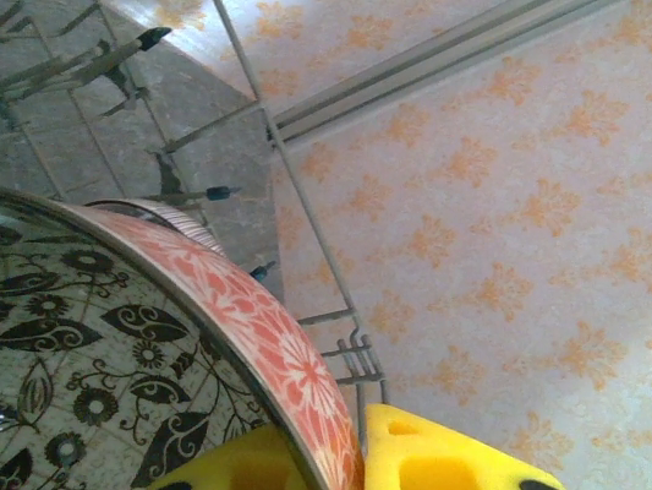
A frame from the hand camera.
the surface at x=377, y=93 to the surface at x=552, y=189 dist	228 millimeters
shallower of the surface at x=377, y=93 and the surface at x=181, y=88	the surface at x=181, y=88
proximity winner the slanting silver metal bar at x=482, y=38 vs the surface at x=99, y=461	the surface at x=99, y=461
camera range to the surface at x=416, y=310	505 millimeters
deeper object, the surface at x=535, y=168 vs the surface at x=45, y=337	the surface at x=535, y=168
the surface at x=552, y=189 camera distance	451 millimeters
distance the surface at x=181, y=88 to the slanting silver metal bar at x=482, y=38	313 millimeters
